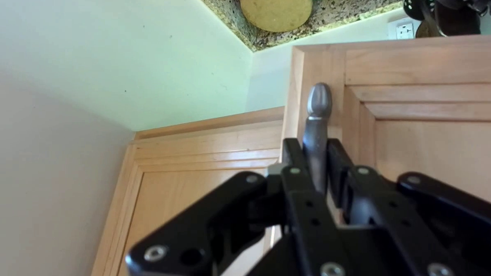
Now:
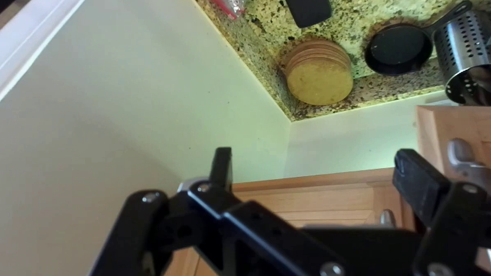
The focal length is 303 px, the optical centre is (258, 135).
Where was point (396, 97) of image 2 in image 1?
[358, 17]
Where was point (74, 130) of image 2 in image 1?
out of view
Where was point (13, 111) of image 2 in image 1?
out of view
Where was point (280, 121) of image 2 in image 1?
[239, 52]
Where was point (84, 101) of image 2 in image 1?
out of view
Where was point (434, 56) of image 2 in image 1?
out of view
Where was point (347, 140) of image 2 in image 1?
hidden
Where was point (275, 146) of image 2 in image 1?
[235, 80]
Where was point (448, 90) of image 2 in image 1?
[408, 5]
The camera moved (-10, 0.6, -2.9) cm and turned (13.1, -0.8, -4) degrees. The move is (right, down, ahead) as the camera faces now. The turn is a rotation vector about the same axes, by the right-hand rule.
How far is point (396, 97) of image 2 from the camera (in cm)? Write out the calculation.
Same point in image 1: (358, 17)
Lens distortion: small
With the camera's turn undone = (358, 17) rotated by (-13.1, 0.8, 4) degrees = (362, 98)
Disparity in x = 362 - 396 = -34 px
Pixels from centre = 362 - 258 = 104 px
Depth = (focal length × move right - pixels from centre × move ahead) / disparity = (303 × (-10) - 104 × (-2.9)) / (-34) = (-3030 - (-301.6)) / (-34) = -2728.4 / (-34) = 80.2 cm
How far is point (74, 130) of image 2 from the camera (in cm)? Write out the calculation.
Same point in image 1: out of view, so can't triangulate
Depth by eye ≈ 42.6 cm
